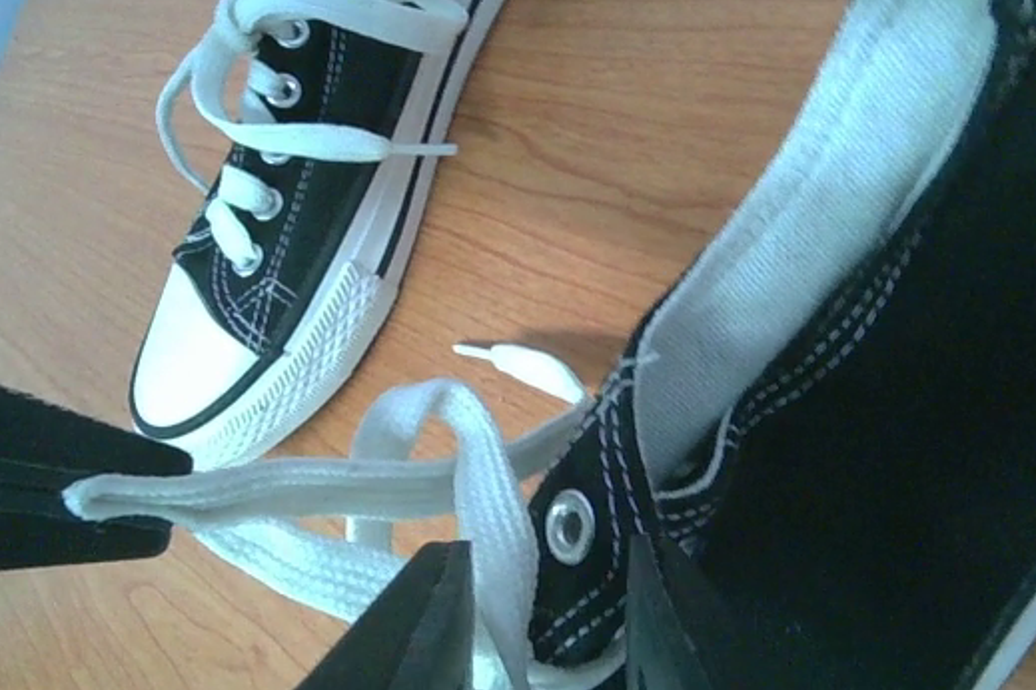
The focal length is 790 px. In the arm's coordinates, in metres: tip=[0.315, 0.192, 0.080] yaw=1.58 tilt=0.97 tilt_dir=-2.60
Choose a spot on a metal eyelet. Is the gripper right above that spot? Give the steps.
Metal eyelet: pixel (571, 521)
Going straight down, the gripper lands at: (601, 583)
Gap right in the image ≈ -0.005 m
Gap up in the image ≈ 0.008 m
Image right, in the arm's axes = (cos(yaw), sin(yaw)) = (cos(1.58), sin(1.58)) = (-0.009, 1.000)
Image up, in the arm's axes = (-sin(yaw), cos(yaw)) = (-1.000, -0.009)
Move = gap right * image right + gap up * image up = -0.005 * (-0.009, 1.000) + 0.008 * (-1.000, -0.009) = (-0.008, -0.005) m
Target = tip + move = (0.315, 0.192) + (-0.008, -0.005) = (0.307, 0.187) m
Distance to move = sqrt((-0.008)^2 + (-0.005)^2) = 0.009 m
Lined up (within 0.02 m)? 0.009 < 0.02, so yes
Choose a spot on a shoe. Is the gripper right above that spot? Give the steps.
Shoe: pixel (360, 6)
Going straight down, the gripper lands at: (601, 583)
Gap right in the image ≈ -0.069 m
Gap up in the image ≈ 0.132 m
Image right, in the arm's axes = (cos(yaw), sin(yaw)) = (cos(1.58), sin(1.58)) = (-0.009, 1.000)
Image up, in the arm's axes = (-sin(yaw), cos(yaw)) = (-1.000, -0.009)
Move = gap right * image right + gap up * image up = -0.069 * (-0.009, 1.000) + 0.132 * (-1.000, -0.009) = (-0.131, -0.070) m
Target = tip + move = (0.315, 0.192) + (-0.131, -0.070) = (0.184, 0.122) m
Distance to move = sqrt((-0.131)^2 + (-0.070)^2) = 0.149 m
Lined up (within 0.02 m)? 0.149 >= 0.02, so no
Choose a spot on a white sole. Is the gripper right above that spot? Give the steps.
White sole: pixel (302, 377)
Going straight down, the gripper lands at: (601, 583)
Gap right in the image ≈ -0.126 m
Gap up in the image ≈ 0.055 m
Image right, in the arm's axes = (cos(yaw), sin(yaw)) = (cos(1.58), sin(1.58)) = (-0.009, 1.000)
Image up, in the arm's axes = (-sin(yaw), cos(yaw)) = (-1.000, -0.009)
Move = gap right * image right + gap up * image up = -0.126 * (-0.009, 1.000) + 0.055 * (-1.000, -0.009) = (-0.054, -0.126) m
Target = tip + move = (0.315, 0.192) + (-0.054, -0.126) = (0.261, 0.066) m
Distance to move = sqrt((-0.054)^2 + (-0.126)^2) = 0.137 m
Lined up (within 0.02 m)? 0.137 >= 0.02, so no
